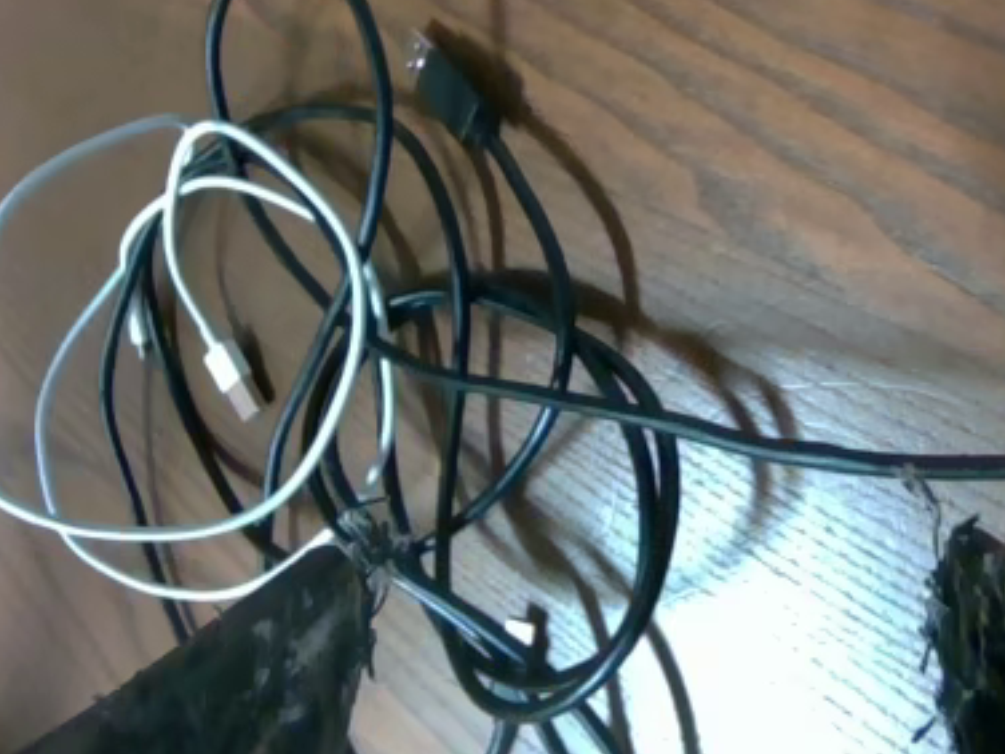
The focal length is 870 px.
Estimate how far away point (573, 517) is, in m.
0.236
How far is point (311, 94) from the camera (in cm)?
27.3
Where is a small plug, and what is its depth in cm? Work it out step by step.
Location: (233, 378)
Opposite edges: (215, 343), (251, 415)
Apparent span = √((251 − 215)² + (415 − 343)²) = 80 px
Real span ≈ 2.7 cm
Depth = focal length × real span / apparent span = 870 × 2.7 / 80 = 29.4 cm
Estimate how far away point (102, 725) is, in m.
0.061
